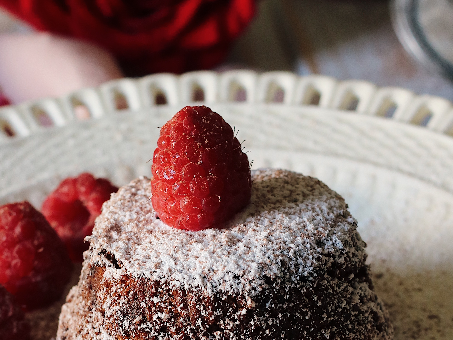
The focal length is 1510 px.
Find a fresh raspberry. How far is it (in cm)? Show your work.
Pixel: (199, 171)
Opposite edges: (198, 105), (200, 230)
Size in pixels = √((200 − 198)² + (230 − 105)²) = 125 px
True size ≈ 2.3 cm
Depth = focal length × true size ÷ size in pixels = 1510 × 2.3 ÷ 125 = 27.8 cm
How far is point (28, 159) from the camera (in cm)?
35.2
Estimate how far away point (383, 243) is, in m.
0.34
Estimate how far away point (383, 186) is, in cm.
34.2
